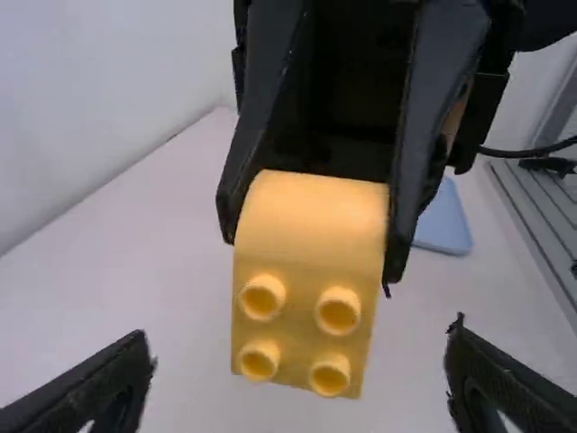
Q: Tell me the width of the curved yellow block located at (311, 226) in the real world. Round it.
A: Approx. 0.03 m.
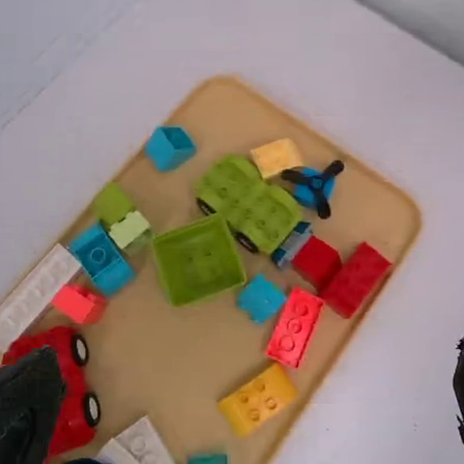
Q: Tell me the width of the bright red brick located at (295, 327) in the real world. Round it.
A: Approx. 0.03 m.
